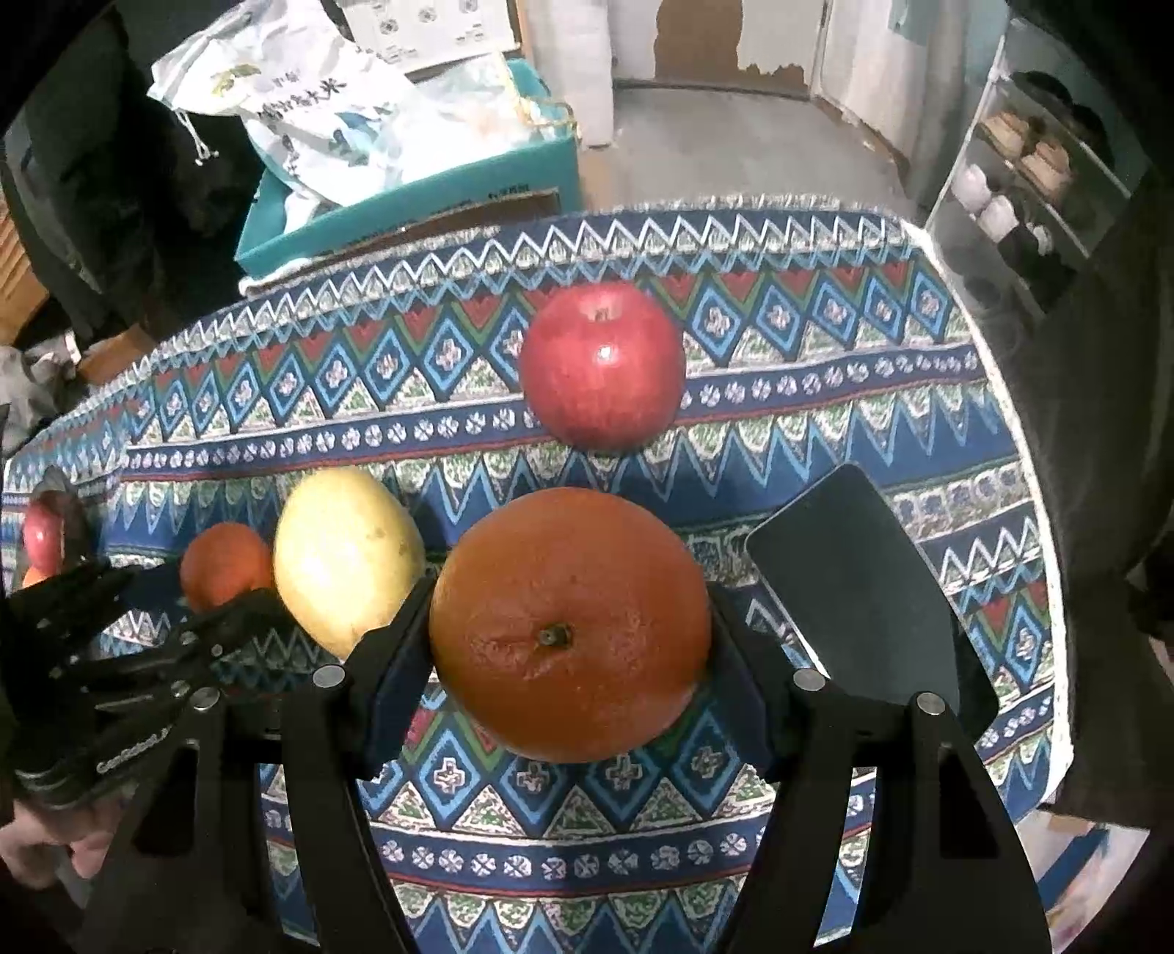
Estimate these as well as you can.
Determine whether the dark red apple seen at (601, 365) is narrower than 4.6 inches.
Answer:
yes
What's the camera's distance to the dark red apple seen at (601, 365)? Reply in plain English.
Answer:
The dark red apple seen at (601, 365) sits 6.2 inches from the camera.
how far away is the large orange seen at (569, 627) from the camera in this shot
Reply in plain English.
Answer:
Relative to the camera, the large orange seen at (569, 627) sits at a depth of 3.3 inches.
